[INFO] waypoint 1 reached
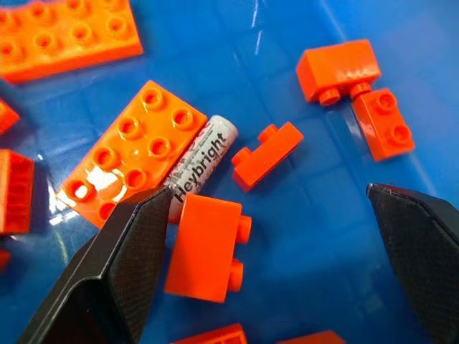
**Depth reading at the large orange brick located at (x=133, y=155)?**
Approximately 106 millimetres

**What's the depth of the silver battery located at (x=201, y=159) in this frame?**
Approximately 107 millimetres

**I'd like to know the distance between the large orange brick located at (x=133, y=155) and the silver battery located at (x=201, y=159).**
Approximately 26 millimetres

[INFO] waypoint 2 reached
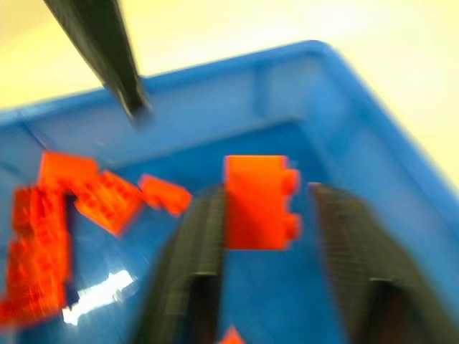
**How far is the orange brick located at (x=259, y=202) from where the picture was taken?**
Approximately 96 millimetres

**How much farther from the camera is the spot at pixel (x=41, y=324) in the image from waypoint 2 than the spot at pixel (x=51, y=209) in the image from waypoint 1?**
46 millimetres

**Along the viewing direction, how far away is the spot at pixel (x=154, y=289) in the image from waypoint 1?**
Approximately 79 millimetres

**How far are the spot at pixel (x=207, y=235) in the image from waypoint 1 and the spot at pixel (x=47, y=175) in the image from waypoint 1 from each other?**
Approximately 70 millimetres

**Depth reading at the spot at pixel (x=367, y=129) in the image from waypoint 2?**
Approximately 166 millimetres

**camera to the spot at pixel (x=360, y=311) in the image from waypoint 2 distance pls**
Approximately 63 millimetres

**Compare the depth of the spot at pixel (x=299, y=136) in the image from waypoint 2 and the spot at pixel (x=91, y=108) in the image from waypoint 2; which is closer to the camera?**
The spot at pixel (x=91, y=108) in the image from waypoint 2

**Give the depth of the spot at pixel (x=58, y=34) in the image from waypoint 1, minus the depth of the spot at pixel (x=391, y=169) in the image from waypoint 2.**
-34 millimetres

